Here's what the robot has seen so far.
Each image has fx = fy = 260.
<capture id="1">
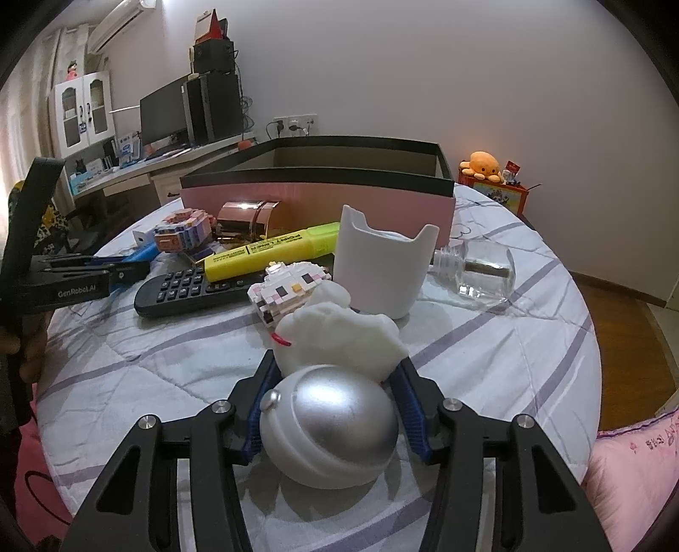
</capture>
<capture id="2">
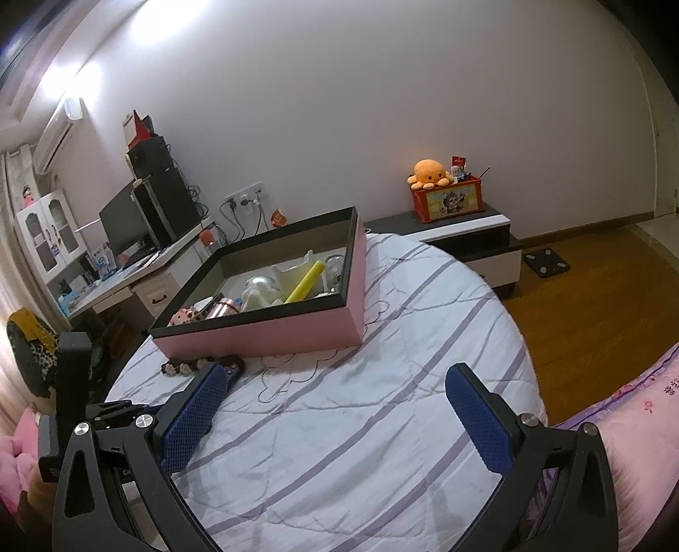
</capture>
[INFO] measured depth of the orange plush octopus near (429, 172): 101.3 centimetres
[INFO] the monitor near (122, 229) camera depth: 126.2 centimetres
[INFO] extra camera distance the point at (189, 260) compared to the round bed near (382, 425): 97.7 centimetres
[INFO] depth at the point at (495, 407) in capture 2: 7.0 centimetres
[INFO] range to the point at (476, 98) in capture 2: 92.6 centimetres
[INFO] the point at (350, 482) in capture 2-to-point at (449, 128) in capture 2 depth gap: 91.5 centimetres
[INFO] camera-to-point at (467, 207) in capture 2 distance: 107.1 centimetres
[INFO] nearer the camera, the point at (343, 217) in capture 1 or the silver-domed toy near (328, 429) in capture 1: the silver-domed toy near (328, 429) in capture 1
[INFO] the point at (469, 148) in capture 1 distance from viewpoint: 104.1 centimetres
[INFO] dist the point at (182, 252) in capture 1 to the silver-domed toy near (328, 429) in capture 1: 19.1 centimetres
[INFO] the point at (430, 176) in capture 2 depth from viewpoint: 101.9 centimetres
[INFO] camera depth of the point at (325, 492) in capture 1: 7.4 centimetres
